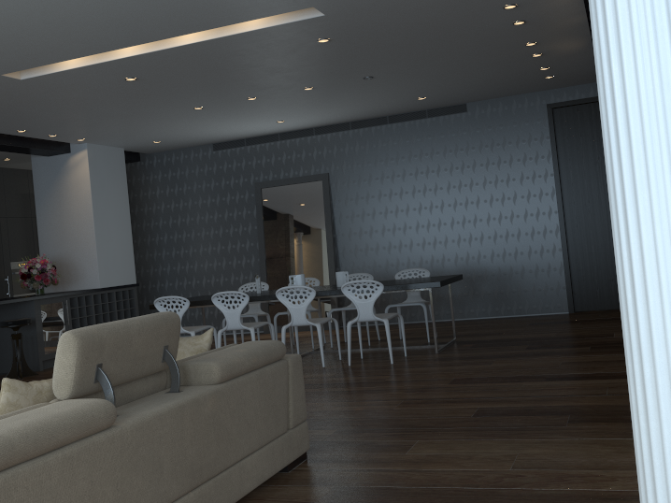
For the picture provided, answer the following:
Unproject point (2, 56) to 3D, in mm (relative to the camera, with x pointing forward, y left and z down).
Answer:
(6638, 2734, -1599)

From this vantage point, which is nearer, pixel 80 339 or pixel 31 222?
pixel 80 339

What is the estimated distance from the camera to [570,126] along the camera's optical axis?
36.8 ft

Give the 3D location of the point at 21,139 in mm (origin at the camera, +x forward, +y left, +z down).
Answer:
(10629, 4117, -1461)

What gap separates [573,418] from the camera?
5085 millimetres

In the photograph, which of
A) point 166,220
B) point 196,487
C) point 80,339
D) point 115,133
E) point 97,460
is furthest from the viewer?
point 166,220

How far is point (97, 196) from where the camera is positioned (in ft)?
38.2

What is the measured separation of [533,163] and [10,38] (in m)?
7.28

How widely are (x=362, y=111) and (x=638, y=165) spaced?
1023 cm

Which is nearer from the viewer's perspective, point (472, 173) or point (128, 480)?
point (128, 480)

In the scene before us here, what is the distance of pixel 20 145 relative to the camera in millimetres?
10598

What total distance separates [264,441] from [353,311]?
812 centimetres

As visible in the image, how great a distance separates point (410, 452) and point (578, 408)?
136 centimetres

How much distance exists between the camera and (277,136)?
12.5m

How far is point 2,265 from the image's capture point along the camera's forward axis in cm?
1288

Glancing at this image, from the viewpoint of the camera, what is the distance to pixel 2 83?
7549 millimetres

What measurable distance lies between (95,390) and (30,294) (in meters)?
11.0

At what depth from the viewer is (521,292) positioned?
11.4 metres

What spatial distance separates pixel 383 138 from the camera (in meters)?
12.0

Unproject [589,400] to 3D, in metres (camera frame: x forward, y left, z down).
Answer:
(5.56, -1.66, 0.98)

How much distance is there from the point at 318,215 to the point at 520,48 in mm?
4634

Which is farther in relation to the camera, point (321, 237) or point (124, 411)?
point (321, 237)

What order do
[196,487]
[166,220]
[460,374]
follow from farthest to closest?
[166,220]
[460,374]
[196,487]
